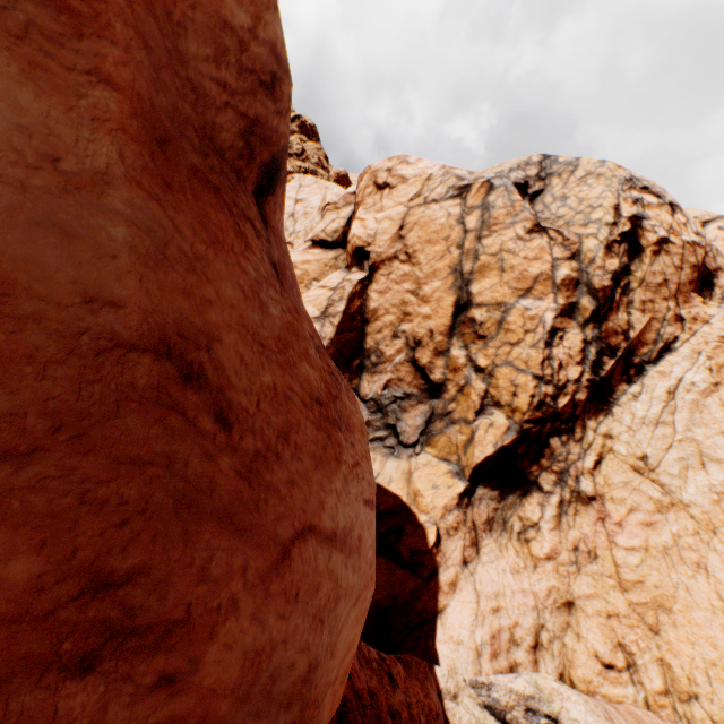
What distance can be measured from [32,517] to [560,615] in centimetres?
1855

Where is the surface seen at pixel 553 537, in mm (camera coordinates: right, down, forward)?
(8293, 7608, 15656)

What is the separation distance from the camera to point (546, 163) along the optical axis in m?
19.5

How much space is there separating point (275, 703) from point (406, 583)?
13.6m

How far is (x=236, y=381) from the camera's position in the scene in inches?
79.1

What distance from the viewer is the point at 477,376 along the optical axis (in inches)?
682

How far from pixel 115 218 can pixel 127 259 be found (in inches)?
7.1

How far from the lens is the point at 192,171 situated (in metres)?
2.10

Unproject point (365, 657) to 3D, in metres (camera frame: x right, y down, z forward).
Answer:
(0.11, 7.93, 9.70)

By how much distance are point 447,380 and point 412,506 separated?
6.20 metres

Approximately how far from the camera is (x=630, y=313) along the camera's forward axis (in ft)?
56.7

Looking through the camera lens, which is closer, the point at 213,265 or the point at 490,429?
the point at 213,265

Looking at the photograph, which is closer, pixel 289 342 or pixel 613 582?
pixel 289 342

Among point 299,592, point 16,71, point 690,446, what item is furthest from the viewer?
point 690,446

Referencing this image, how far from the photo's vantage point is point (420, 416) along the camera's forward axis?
19.0 m

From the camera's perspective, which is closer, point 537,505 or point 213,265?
point 213,265

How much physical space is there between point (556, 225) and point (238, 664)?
68.9ft

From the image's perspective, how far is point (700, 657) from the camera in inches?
530

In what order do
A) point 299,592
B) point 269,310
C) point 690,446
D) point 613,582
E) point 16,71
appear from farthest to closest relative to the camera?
point 690,446, point 613,582, point 269,310, point 299,592, point 16,71

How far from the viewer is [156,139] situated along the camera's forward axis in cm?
182

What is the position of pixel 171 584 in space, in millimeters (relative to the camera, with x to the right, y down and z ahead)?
(-718, 838, 1364)

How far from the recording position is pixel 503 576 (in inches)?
587

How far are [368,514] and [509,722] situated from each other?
42.1 feet
